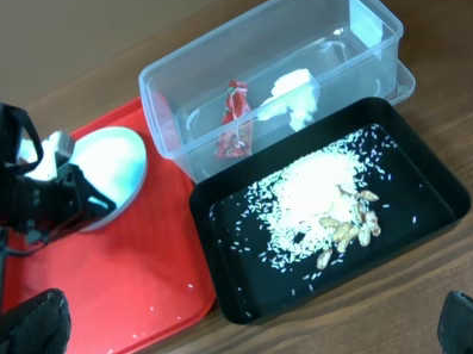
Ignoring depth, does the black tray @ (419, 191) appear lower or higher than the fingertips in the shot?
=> In the shot, the black tray @ (419, 191) appears higher than the fingertips.
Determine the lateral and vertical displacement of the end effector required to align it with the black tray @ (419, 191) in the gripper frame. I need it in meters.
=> Go 0.18 meters right and 0.13 meters down.
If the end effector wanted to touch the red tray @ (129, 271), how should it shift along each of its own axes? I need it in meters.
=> Shift 0.16 meters left, 0.25 meters down and 0.32 meters forward.
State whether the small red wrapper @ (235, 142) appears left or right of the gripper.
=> Going by the photo, left.
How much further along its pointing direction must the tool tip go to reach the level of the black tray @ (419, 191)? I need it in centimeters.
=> Something like 30 centimeters.
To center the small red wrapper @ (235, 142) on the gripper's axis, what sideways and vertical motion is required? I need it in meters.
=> Shift 0.02 meters left and 0.09 meters down.
